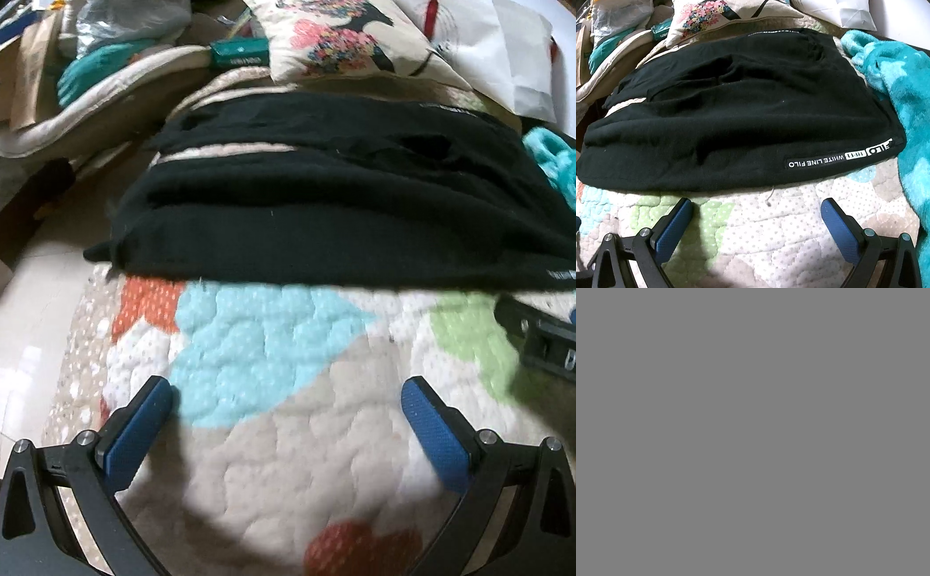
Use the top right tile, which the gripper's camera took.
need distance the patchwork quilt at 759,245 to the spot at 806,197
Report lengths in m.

0.051 m

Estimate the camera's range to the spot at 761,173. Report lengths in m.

0.115 m

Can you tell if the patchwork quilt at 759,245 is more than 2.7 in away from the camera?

Yes

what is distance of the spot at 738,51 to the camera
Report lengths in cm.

23.9 cm

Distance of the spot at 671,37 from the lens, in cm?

29.5 cm

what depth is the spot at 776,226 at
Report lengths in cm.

9.5 cm

